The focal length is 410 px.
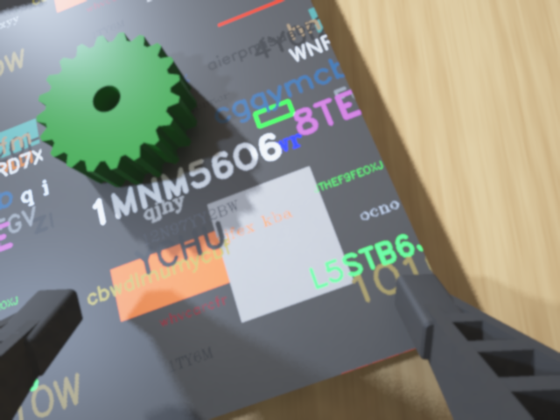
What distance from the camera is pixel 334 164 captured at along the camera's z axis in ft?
0.366

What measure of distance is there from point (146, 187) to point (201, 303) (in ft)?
0.123

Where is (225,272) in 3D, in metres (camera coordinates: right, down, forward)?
(-0.014, 0.017, 0.109)

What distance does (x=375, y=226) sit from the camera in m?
0.106

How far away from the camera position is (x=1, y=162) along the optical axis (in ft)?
0.423

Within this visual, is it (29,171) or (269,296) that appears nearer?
(269,296)

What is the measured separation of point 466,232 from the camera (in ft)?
0.371

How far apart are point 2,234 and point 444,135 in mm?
134

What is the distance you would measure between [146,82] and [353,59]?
2.54 inches

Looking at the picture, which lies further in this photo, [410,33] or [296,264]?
[410,33]

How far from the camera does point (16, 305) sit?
0.115 m

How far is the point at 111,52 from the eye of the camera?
11.6 centimetres

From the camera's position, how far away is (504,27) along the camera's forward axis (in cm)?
12.7

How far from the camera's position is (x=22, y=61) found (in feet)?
0.453

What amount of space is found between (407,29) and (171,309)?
0.366 ft

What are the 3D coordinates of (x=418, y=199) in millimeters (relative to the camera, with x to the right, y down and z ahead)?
(40, -3, 117)
